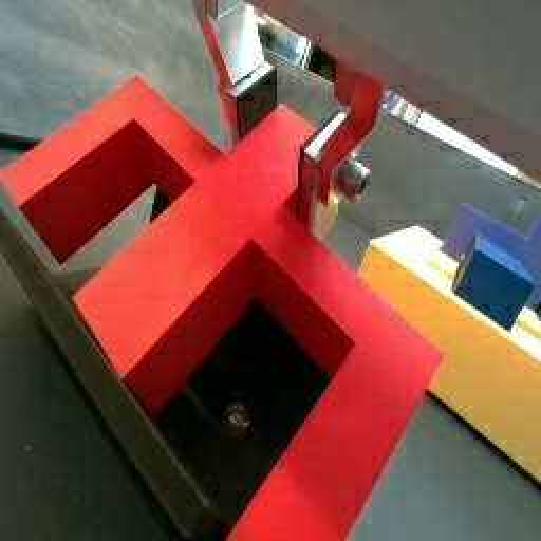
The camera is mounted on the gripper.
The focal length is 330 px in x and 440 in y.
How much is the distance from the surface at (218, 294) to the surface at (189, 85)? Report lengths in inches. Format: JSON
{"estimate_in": 14.4}

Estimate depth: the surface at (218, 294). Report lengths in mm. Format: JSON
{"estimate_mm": 114}

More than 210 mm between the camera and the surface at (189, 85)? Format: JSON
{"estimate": true}

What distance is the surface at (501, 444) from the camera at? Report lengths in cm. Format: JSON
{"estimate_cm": 20.7}

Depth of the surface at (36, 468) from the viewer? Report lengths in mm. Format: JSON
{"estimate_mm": 99}

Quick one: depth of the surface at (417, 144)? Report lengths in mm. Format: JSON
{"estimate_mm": 504}

